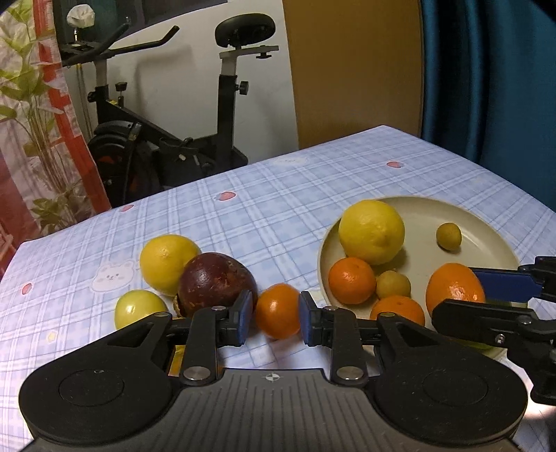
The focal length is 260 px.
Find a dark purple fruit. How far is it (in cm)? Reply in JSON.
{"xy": [213, 278], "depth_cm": 16.6}
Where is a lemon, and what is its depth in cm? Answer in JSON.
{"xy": [371, 231], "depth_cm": 18.5}
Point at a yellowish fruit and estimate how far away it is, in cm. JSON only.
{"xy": [134, 305], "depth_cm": 16.8}
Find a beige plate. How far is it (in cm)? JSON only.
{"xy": [483, 247], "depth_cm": 19.9}
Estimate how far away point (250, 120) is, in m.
1.160
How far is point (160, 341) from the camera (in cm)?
7.6
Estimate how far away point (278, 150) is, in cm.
125.3
